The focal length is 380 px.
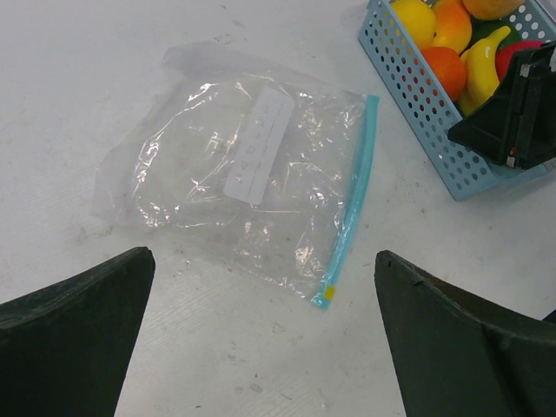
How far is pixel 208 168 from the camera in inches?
16.80

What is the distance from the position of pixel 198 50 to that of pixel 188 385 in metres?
0.389

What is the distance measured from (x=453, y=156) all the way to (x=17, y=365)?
450mm

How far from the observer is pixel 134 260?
12.8cm

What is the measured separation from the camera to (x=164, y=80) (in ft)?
1.493

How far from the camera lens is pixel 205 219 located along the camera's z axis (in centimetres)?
40.6

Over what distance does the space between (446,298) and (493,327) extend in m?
0.019

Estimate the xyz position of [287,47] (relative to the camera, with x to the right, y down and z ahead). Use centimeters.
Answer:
(1.3, -21.6, 50.4)

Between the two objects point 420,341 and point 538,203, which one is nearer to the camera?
point 420,341

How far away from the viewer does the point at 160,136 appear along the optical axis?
0.428 meters

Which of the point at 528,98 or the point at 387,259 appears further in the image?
the point at 528,98

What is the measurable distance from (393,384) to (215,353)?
0.609 ft

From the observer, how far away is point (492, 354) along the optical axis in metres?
0.068

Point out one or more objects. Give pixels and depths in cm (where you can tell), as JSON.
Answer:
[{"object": "white worktop", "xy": [14, 104], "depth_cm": 41.3}, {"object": "clear crinkly zip-top bag", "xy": [240, 182]}]

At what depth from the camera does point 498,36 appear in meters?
0.466

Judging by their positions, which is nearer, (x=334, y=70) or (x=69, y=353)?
(x=69, y=353)

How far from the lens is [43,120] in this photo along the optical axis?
0.412 metres

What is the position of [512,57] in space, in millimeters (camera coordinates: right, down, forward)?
(195, -125, 311)
